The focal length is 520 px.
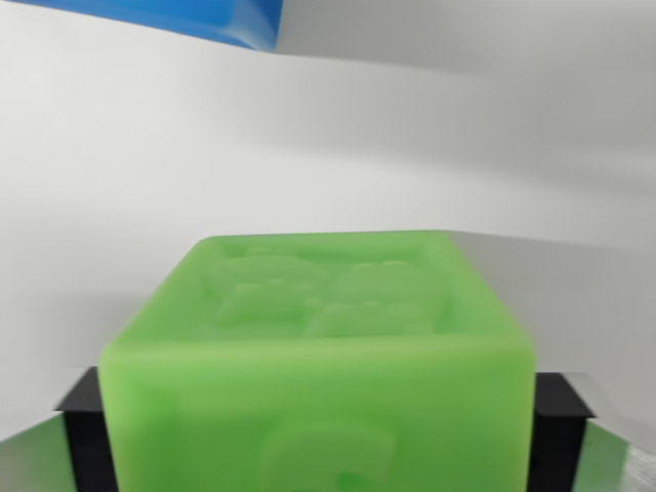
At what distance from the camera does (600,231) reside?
11.3 cm

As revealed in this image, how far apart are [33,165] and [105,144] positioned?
0.016 m

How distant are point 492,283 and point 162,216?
0.074 metres

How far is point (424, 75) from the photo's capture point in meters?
0.104

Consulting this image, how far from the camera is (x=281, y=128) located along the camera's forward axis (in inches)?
4.20

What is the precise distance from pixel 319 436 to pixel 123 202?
0.223 feet

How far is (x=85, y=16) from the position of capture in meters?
0.101

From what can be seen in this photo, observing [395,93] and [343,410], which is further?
[395,93]

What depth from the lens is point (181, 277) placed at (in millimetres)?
94

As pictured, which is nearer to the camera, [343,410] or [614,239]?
[343,410]

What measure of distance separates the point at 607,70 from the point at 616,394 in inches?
2.92

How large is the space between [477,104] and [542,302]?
47 mm

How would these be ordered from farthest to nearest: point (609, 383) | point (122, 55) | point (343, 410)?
point (609, 383) → point (122, 55) → point (343, 410)

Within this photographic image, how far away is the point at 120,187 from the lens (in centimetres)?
11.0

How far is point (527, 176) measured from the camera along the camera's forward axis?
0.109 m

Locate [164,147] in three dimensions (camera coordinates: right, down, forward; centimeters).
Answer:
(-3.5, -2.1, 10.8)

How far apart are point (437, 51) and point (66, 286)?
94 millimetres

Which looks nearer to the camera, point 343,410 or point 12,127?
point 343,410

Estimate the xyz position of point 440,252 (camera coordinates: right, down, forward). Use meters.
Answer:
(0.021, 0.001, 0.104)

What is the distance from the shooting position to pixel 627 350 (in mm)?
121

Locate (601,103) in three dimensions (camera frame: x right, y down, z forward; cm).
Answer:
(5.3, -2.9, 10.5)

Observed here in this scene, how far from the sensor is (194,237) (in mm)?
113

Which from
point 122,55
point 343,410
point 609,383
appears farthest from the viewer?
point 609,383
